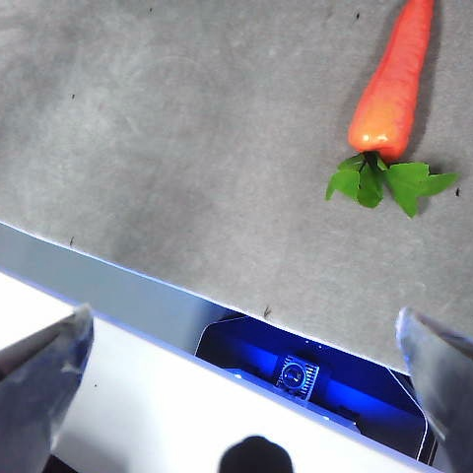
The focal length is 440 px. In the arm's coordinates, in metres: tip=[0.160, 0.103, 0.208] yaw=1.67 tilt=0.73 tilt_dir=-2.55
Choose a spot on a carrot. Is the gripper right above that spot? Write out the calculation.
Carrot: at (393, 80)
Going straight down, the gripper lands at: (356, 339)
Gap right in the image ≈ 0.040 m
Gap up in the image ≈ 0.175 m
Image right, in the arm's axes = (cos(yaw), sin(yaw)) = (cos(1.67), sin(1.67)) = (-0.099, 0.995)
Image up, in the arm's axes = (-sin(yaw), cos(yaw)) = (-0.995, -0.099)
Move = gap right × image right + gap up × image up = 0.040 × (-0.099, 0.995) + 0.175 × (-0.995, -0.099) = (-0.178, 0.022) m
New position = tip + move = (0.160, 0.103) + (-0.178, 0.022) = (-0.018, 0.125) m
Distance to move = √((-0.178)² + 0.022²) = 0.179 m
Lined up (within 0.02 m)? 0.179 ≥ 0.02, so no
